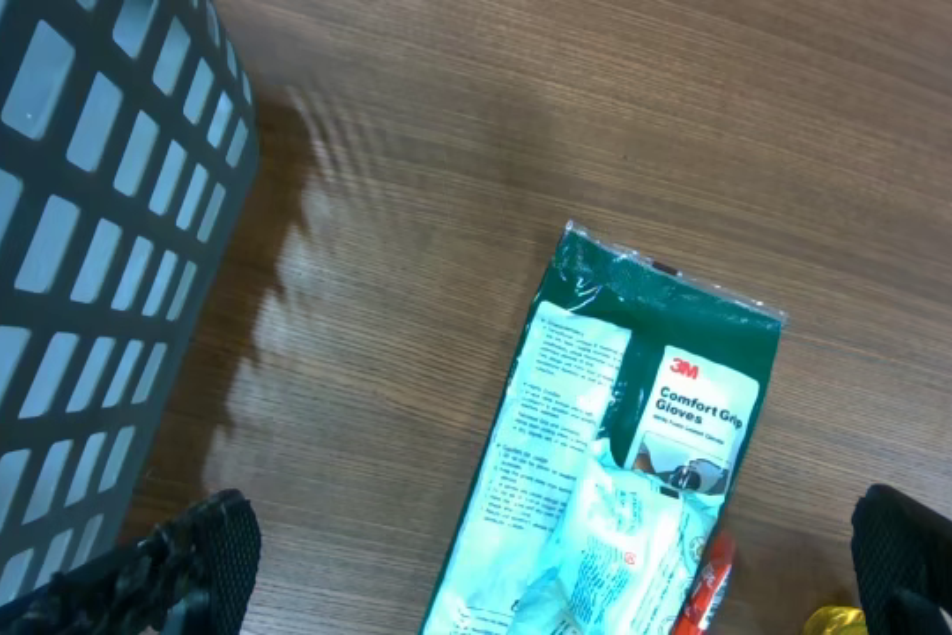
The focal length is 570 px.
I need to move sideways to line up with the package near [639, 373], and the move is 0.043 m right.
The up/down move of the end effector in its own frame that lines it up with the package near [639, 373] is 0.086 m down.
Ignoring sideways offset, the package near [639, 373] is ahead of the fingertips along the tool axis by 0.187 m.
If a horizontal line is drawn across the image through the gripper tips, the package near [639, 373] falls above it.
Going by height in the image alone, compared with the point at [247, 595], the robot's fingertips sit higher.
